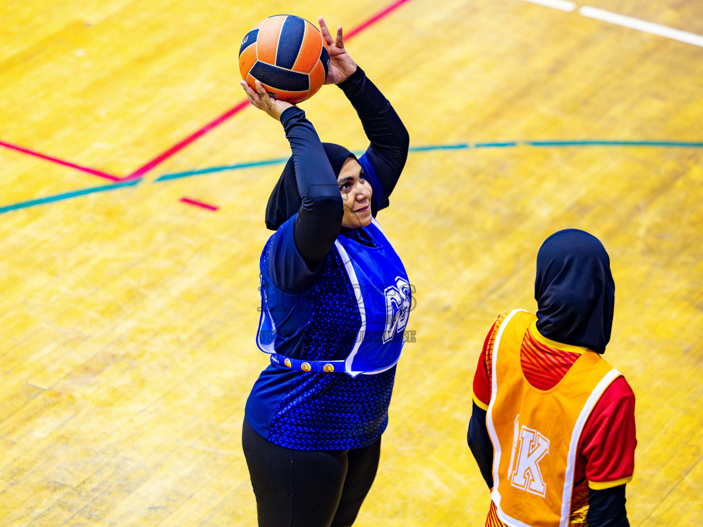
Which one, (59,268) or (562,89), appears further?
(562,89)

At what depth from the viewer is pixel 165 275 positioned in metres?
9.80

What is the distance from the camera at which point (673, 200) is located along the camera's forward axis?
10893 mm

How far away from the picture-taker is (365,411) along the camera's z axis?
5.29 m

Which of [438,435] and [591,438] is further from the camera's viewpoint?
[438,435]

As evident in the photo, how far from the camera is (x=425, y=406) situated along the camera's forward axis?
8331 mm

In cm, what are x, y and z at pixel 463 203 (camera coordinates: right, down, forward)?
(71, -38, 1092)

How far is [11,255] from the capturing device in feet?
33.1

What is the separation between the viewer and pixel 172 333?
29.8ft

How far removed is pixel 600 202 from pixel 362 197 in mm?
5801

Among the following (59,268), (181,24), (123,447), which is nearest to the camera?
(123,447)

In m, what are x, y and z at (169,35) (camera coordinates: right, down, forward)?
(-1.54, -1.93, 14.52)

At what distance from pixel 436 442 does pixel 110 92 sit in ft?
19.5

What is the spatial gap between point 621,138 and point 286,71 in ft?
22.3

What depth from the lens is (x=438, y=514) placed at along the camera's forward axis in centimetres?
731

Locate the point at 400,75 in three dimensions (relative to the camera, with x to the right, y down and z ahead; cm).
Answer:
(39, -146, 1341)

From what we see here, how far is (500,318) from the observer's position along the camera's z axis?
4.94 m

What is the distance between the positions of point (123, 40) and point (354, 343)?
9710mm

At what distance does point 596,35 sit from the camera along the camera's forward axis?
14.4 metres

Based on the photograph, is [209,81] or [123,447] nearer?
[123,447]

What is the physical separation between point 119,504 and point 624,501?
11.0ft

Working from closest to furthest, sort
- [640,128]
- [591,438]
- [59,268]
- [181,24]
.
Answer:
[591,438] < [59,268] < [640,128] < [181,24]

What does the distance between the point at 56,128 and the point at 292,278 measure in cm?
785
